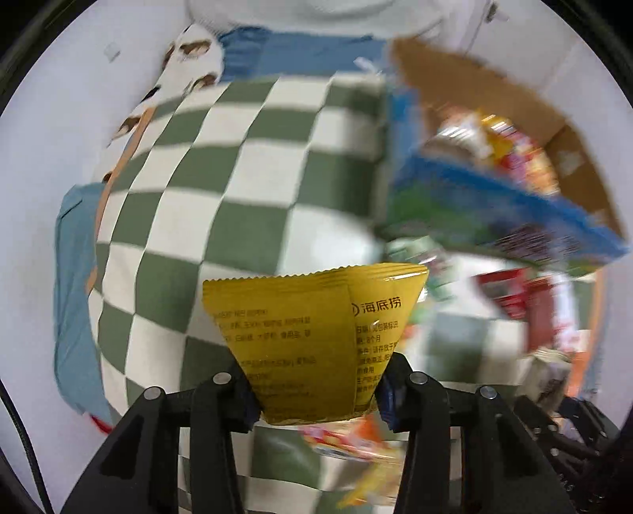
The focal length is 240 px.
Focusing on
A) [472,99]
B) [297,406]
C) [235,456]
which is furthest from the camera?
[472,99]

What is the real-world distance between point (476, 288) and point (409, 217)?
0.108m

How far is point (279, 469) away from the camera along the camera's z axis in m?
0.210

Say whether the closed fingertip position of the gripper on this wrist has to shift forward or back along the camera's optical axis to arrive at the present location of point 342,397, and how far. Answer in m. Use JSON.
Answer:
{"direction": "back", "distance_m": 0.048}

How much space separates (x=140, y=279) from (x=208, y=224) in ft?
0.377

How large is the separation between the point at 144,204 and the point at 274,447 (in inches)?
13.53

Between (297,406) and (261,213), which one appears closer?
(297,406)

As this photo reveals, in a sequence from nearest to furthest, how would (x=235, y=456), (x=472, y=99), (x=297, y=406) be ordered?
(x=297, y=406)
(x=235, y=456)
(x=472, y=99)

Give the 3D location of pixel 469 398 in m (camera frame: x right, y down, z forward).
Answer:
(0.054, 0.047, 0.065)

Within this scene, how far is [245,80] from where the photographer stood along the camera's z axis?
30.3cm

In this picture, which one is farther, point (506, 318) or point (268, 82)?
point (268, 82)

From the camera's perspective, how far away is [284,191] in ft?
0.852

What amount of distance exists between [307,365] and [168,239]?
0.254m

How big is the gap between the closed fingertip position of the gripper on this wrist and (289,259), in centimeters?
12.5

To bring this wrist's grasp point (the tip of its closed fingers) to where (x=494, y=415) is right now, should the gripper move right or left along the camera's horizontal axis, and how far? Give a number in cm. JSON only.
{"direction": "right", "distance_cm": 5.6}

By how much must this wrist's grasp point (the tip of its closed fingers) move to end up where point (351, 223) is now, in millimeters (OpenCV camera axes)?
(36, -81, 122)

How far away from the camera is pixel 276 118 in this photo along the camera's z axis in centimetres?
27.6

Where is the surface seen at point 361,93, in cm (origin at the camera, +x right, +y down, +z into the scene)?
(6.5, -26.1, 29.2)

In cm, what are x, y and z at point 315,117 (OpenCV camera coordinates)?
(-0.2, -19.6, 27.5)

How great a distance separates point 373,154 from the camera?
10.52 inches

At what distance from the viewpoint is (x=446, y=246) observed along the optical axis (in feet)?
0.778

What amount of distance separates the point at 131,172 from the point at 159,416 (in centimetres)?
39.1

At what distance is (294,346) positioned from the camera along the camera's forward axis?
0.246ft

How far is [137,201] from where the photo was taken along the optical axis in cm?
26.1

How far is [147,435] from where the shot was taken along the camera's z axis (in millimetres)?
45

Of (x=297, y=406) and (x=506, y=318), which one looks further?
(x=506, y=318)

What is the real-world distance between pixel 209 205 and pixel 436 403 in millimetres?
281
